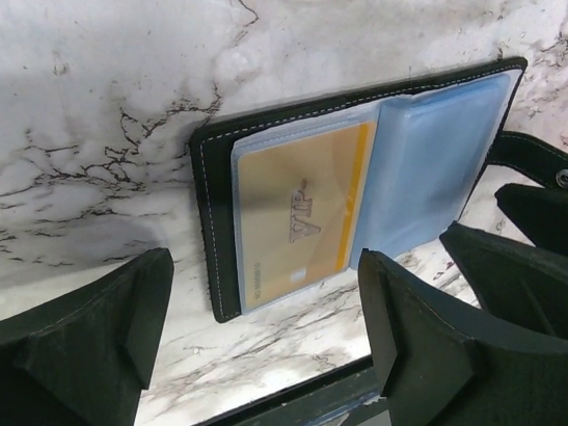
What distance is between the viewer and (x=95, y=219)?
134 mm

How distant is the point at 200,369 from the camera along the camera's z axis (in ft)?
0.738

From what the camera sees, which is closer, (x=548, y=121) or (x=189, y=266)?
(x=189, y=266)

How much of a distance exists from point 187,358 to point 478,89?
7.40 inches

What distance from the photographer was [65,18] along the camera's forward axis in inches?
3.75

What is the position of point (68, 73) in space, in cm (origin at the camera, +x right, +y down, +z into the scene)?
(-5.5, -3.6, 10.3)

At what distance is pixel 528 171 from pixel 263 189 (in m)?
0.151

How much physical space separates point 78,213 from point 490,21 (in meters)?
0.171

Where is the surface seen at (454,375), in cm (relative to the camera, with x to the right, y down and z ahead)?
(3.0, 2.9, 7.2)

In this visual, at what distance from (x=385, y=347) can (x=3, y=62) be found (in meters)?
0.124

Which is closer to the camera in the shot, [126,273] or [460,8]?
[126,273]

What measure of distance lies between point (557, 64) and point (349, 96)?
12.9 cm

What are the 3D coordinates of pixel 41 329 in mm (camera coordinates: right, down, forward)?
(-45, 22, 75)

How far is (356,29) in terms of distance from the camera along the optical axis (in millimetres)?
135

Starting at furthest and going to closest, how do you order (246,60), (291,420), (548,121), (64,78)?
(291,420) → (548,121) → (246,60) → (64,78)

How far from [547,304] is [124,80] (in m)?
0.173

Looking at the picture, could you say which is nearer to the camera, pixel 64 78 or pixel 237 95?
pixel 64 78

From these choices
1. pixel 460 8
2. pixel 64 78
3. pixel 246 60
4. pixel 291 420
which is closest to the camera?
pixel 64 78

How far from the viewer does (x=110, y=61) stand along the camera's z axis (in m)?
0.106

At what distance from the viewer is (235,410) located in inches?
11.67

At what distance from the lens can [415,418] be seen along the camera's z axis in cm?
9.3

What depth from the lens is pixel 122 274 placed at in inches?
4.41

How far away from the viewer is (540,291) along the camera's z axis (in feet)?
0.526
